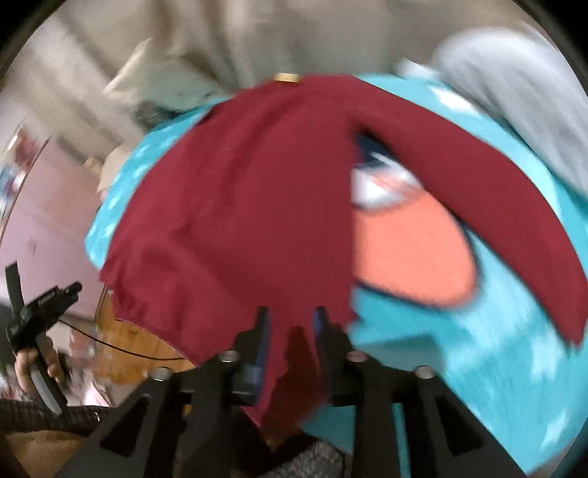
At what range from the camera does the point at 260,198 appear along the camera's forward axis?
234mm

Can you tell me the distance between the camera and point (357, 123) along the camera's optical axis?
0.225 m

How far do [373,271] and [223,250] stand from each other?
0.146m

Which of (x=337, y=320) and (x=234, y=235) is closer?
(x=337, y=320)

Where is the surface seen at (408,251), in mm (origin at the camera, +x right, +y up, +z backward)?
(96, 2, -166)

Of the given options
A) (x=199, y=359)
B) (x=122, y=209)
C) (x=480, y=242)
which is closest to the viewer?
(x=480, y=242)

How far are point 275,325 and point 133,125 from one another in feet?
2.786

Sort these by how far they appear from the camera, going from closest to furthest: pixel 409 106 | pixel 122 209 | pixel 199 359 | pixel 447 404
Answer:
pixel 447 404 → pixel 199 359 → pixel 409 106 → pixel 122 209

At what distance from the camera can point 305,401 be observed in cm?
13.9

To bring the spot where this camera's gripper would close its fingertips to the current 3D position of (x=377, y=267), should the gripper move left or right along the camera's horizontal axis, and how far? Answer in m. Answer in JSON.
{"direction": "right", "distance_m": 0.068}

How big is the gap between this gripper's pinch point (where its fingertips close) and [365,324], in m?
0.062

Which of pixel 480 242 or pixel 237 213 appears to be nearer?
pixel 480 242

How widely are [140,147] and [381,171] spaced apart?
0.702 m

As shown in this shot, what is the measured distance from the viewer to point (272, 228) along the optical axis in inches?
8.41

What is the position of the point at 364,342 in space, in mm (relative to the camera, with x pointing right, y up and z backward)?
(54, -65, -151)

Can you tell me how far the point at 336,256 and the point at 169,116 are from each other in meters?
0.656

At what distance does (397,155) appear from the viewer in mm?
201

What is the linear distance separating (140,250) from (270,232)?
21.6cm

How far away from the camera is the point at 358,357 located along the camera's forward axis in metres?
0.076

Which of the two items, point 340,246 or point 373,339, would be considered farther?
point 340,246

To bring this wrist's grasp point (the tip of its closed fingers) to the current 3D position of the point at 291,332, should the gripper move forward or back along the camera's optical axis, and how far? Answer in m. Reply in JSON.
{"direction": "forward", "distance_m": 0.038}

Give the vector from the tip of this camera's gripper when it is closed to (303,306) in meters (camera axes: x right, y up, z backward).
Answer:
(0.008, -0.005, -0.044)

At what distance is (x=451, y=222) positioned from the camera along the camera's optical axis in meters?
0.161

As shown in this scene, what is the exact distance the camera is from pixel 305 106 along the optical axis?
26.5 centimetres

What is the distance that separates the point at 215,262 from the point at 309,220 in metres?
0.103

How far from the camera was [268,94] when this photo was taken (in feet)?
1.057

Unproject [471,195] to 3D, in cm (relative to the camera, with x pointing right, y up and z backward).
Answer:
(17.1, 5.4, -15.8)
